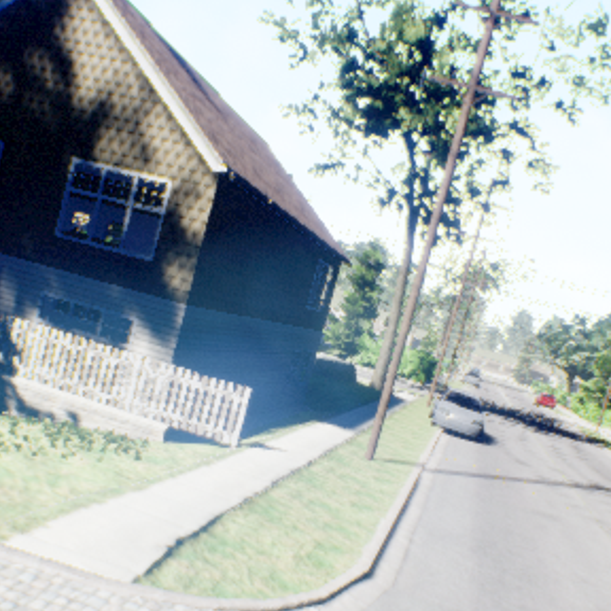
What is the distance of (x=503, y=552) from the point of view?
36.9 ft

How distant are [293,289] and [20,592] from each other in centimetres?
1994

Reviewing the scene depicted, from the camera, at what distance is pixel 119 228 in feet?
214

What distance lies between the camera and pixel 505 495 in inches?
651

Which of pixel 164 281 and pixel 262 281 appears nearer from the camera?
pixel 164 281

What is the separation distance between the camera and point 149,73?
1711 cm

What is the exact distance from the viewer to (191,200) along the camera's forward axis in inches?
670

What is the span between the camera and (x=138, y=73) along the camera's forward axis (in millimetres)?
17650

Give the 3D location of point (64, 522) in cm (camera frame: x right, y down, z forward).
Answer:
(-269, 245, 739)

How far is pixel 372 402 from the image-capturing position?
2965 centimetres

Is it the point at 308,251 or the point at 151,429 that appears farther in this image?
the point at 308,251

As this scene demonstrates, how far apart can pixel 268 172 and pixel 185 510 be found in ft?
56.9

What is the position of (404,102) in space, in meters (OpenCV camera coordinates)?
(5.19, -10.50, 36.96)

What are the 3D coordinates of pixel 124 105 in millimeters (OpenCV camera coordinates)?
(-4577, -4965, 17687)

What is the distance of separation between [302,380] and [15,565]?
24255 millimetres

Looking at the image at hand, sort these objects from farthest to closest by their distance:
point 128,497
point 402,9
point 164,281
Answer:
point 402,9, point 164,281, point 128,497

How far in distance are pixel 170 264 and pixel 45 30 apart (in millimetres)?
7100

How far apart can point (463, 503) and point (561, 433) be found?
3091 centimetres

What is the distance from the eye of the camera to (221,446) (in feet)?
45.6

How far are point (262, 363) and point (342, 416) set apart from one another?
359 cm

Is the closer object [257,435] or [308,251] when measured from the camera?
[257,435]

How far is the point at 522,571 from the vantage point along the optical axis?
1042 cm

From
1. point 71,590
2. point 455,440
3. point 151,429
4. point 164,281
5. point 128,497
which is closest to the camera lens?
point 71,590
